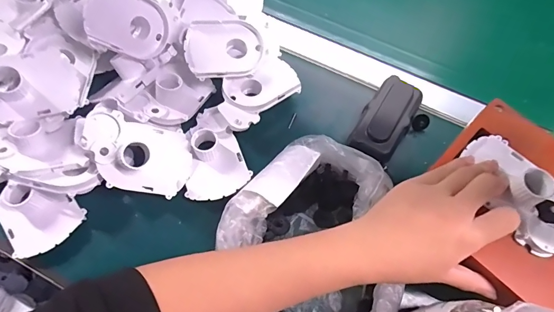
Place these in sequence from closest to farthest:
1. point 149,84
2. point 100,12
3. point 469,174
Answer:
point 469,174, point 100,12, point 149,84

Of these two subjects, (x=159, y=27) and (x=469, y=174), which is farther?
(x=159, y=27)

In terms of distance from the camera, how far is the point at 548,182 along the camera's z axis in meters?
0.301

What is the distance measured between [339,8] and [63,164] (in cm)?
161.2

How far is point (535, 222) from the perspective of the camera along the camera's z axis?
0.996 ft

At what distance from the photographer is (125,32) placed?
379 mm

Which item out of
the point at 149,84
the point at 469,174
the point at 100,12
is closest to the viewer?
the point at 469,174

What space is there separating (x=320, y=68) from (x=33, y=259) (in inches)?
14.22

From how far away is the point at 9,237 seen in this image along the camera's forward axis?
0.348 m

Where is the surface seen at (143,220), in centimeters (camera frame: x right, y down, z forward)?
(-13.6, 6.6, 37.1)

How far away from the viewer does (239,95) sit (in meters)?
0.404

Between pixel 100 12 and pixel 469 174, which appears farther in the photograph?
pixel 100 12

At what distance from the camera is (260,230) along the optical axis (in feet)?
1.128

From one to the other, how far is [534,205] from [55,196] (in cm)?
43.5

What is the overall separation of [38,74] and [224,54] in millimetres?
184

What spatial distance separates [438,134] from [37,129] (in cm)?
42.2

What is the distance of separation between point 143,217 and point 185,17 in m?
0.230

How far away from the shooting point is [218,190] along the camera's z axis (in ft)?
1.224

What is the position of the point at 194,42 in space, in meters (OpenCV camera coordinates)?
(-0.089, -0.124, 0.397)

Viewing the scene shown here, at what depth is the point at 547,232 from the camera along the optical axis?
30.3cm

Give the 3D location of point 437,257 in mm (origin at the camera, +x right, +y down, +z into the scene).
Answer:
(121, 77, 276)

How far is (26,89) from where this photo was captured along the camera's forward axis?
0.350m

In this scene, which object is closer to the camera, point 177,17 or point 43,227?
point 43,227
